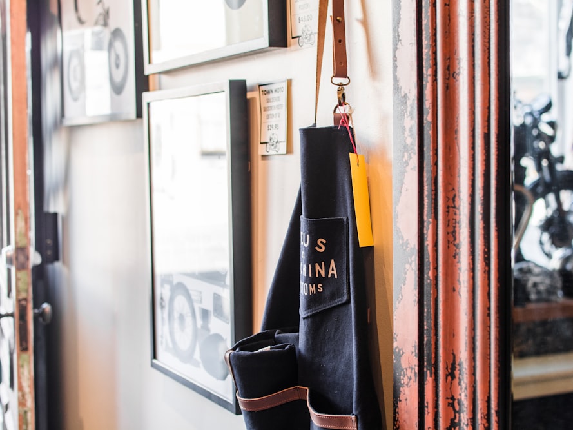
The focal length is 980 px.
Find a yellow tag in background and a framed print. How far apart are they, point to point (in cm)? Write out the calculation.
Yellow tag in background: pixel (361, 200), depth ≈ 133.6 cm
Framed print: pixel (200, 233), depth ≈ 171.5 cm
Difference in the image plane ≈ 27.1 cm
Depth difference = 171.5 − 133.6 = 37.9 cm
Distance = √(difference in the image plane² + depth difference²) = √(27.1² + 37.9²) = 46.6 cm
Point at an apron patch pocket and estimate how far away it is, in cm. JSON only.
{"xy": [323, 264], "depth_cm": 134.7}
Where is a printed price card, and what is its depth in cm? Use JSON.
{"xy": [272, 118], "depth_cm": 153.1}
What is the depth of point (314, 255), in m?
1.347
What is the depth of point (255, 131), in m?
1.589
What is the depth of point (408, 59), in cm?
124.5
